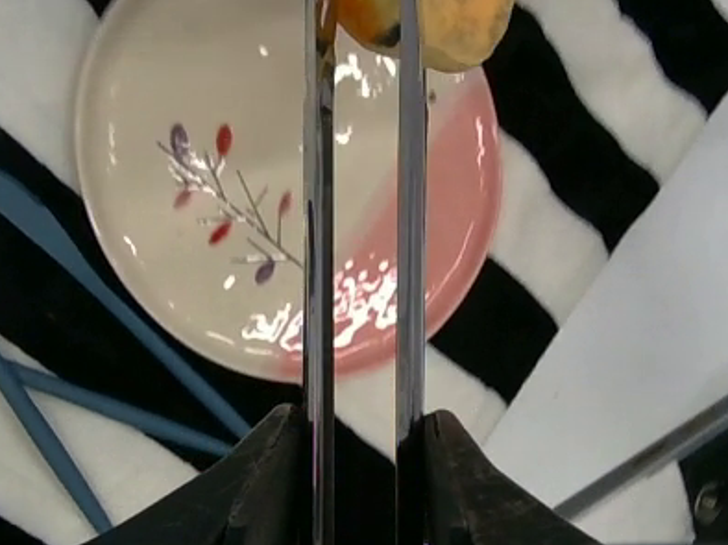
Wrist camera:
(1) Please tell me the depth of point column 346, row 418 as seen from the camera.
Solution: 356 mm
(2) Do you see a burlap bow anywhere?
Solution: no
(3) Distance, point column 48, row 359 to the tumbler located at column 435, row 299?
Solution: not in the image
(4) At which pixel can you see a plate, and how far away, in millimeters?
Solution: column 169, row 96, 315 mm
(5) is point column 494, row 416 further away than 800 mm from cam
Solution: no
